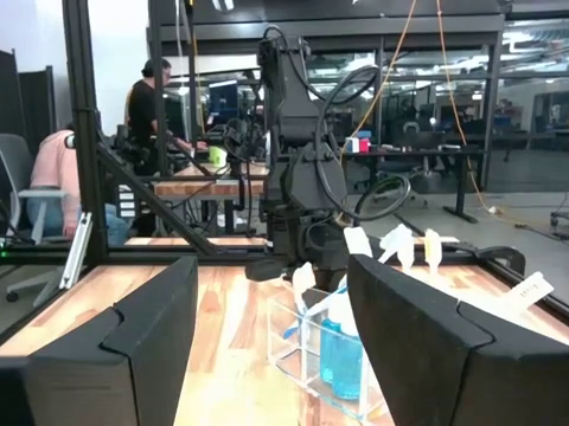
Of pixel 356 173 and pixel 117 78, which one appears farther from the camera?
pixel 356 173

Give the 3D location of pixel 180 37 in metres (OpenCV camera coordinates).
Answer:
(-0.935, -1.582, 3.372)

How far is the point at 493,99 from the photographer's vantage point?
423.6 cm

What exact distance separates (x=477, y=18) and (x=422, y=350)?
4.843m

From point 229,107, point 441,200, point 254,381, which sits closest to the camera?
point 254,381

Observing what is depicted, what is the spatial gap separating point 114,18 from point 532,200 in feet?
15.305

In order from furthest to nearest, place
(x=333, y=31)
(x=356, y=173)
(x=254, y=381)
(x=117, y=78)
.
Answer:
(x=356, y=173), (x=333, y=31), (x=117, y=78), (x=254, y=381)

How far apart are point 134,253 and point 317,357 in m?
0.460

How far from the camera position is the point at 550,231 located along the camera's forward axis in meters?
3.728

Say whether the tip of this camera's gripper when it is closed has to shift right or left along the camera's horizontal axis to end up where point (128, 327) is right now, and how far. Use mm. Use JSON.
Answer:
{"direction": "left", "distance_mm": 26}

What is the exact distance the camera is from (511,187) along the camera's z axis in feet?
14.894

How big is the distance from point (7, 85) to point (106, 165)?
10.175ft

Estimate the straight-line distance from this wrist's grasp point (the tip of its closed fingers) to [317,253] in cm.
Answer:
36.8

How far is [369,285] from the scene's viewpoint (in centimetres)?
10.3

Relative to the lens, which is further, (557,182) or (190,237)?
(557,182)

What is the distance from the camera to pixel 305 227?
1.560 ft

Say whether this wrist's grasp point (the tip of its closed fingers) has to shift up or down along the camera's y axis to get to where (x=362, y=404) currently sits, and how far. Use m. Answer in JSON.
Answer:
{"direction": "down", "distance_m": 0.162}

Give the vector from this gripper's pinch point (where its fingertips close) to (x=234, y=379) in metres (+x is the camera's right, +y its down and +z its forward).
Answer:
(-0.053, 0.160, 0.299)

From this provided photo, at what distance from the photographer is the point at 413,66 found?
4.118 metres

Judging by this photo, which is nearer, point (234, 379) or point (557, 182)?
point (234, 379)

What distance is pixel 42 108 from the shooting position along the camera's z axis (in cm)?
318.7

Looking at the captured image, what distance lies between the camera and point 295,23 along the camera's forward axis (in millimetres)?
3756

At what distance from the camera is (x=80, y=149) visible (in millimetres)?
666

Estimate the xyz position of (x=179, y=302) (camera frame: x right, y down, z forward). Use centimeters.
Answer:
(-2.3, 1.9, 8.1)

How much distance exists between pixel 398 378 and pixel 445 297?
2.2 centimetres

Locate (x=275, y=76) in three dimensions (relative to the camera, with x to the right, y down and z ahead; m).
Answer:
(-0.016, -0.219, 0.618)

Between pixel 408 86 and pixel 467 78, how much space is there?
2.057 ft
